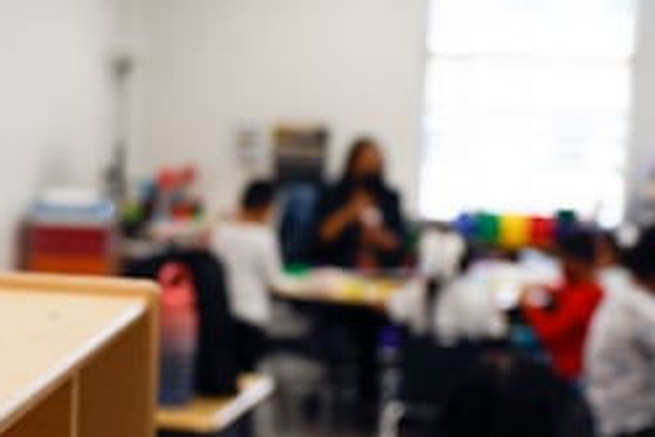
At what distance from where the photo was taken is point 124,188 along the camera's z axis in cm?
727

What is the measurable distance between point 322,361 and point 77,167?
1788 millimetres

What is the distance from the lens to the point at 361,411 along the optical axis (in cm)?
612

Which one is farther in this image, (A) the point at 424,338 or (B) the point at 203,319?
(A) the point at 424,338

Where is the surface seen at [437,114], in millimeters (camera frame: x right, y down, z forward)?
(716, -686, 7814)

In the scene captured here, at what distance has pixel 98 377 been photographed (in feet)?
4.76

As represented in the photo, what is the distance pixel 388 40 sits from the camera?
7.67 metres

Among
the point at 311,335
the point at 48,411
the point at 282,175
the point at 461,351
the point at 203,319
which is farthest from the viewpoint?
the point at 282,175

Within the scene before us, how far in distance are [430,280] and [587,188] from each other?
3.27 m

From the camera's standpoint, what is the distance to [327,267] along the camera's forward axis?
6.52m

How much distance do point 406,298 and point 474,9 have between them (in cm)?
333

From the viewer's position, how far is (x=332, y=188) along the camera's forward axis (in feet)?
22.3

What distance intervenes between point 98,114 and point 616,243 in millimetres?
3095

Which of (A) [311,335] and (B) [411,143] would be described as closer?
(A) [311,335]

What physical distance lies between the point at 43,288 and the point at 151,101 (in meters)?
6.37

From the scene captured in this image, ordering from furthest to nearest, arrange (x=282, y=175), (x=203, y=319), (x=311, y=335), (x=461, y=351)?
(x=282, y=175), (x=311, y=335), (x=461, y=351), (x=203, y=319)

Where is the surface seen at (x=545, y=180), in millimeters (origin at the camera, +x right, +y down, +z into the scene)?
(1420, -251, 7885)

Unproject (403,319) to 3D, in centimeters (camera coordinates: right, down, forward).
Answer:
(32, 43, 500)

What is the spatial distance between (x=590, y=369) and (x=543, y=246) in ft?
12.0

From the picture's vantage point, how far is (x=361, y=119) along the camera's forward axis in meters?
7.71

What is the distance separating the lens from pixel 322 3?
7646mm

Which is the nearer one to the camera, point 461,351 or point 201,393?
point 201,393

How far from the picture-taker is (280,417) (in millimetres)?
6068
